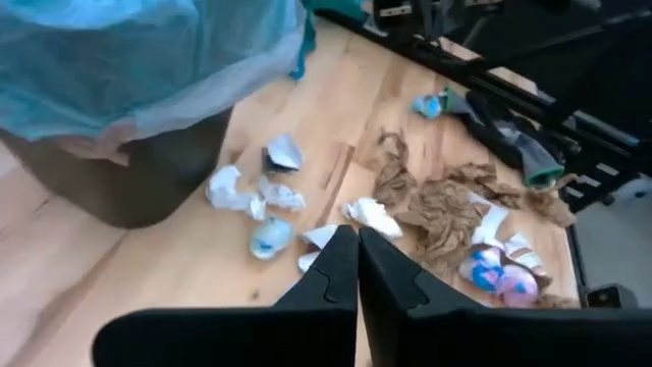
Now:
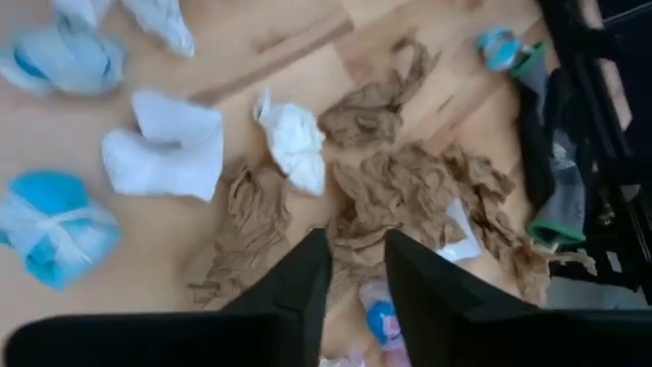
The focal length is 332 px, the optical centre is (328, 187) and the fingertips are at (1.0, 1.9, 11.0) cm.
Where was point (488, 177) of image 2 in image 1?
[477, 171]
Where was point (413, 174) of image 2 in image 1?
[438, 195]
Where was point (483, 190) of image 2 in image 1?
[480, 179]
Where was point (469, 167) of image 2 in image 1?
[463, 172]
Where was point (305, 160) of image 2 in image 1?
[384, 221]
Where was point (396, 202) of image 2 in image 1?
[441, 212]
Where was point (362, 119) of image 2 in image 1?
[394, 185]
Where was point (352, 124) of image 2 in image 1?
[391, 190]
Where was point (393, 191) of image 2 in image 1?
[435, 209]
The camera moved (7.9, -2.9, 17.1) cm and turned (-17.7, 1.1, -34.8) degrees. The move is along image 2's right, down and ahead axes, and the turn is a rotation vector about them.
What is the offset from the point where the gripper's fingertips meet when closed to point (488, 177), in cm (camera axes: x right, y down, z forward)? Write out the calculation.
Same point in image 1: (477, 171)
Lens distortion: small
Corrected for the turn = (477, 171) rotated by (17.7, -1.1, 34.8) degrees = (485, 161)
Disparity in y = 161 − 177 = -16 px
Pixels from centre = 161 − 187 = -26 px
Depth = (focal length × move down − pixels from centre × move ahead) / disparity = (332 × (-2.9) − (-26) × 17.1) / (-16) = (-962.8 − (-444.6)) / (-16) = -518.2 / (-16) = 32.4 cm
Right of the camera = (x − centre x) × depth / focal length = (488 − 328) × 32.4 / 332 = 15.6 cm
Down from the camera = (y − centre y) × depth / focal length = (177 − 187) × 32.4 / 332 = -1.0 cm
Offset = (right, down, depth) − fingertips = (15.6, -1.0, 32.4) − (1.0, 1.9, 11.0) = (14.6, -2.9, 21.4) cm
Between the fingers? no
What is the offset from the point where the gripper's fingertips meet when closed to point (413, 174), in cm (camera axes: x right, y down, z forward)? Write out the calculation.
Same point in image 1: (438, 195)
Lens distortion: small
Corrected for the turn = (438, 195) rotated by (17.7, -1.1, 34.8) degrees = (438, 158)
Disparity in x = 438 − 413 = 25 px
Pixels from centre = 438 − 328 = 110 px
Depth = (focal length × move right − pixels from centre × move ahead) / disparity = (332 × 7.9 − 110 × 17.1) / 25 = (2622.8 − 1881) / 25 = 741.8 / 25 = 29.7 cm
Right of the camera = (x − centre x) × depth / focal length = (413 − 328) × 29.7 / 332 = 7.6 cm
Down from the camera = (y − centre y) × depth / focal length = (174 − 187) × 29.7 / 332 = -1.2 cm
Offset = (right, down, depth) − fingertips = (7.6, -1.2, 29.7) − (1.0, 1.9, 11.0) = (6.6, -3.1, 18.7) cm
Between the fingers? no
